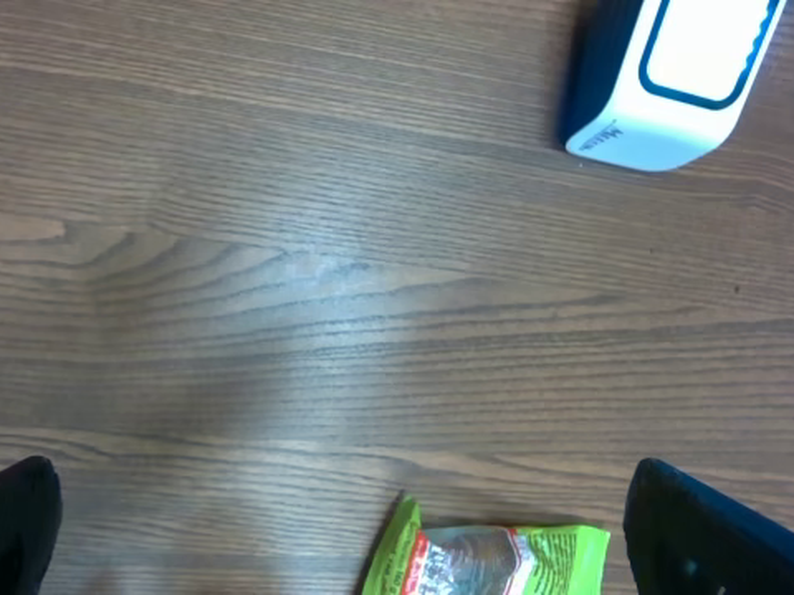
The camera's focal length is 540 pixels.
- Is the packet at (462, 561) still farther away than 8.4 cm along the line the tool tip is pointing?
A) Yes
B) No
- A
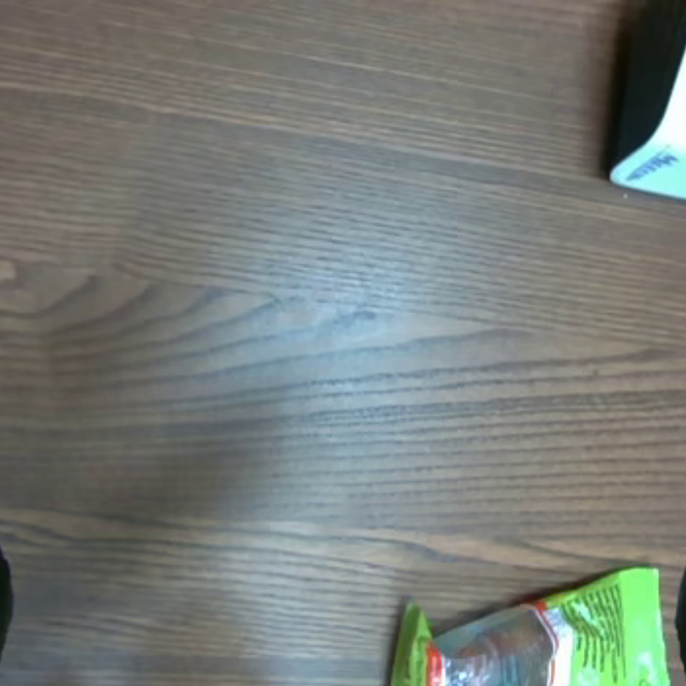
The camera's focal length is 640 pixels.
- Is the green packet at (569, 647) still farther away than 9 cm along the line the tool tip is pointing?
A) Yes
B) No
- A
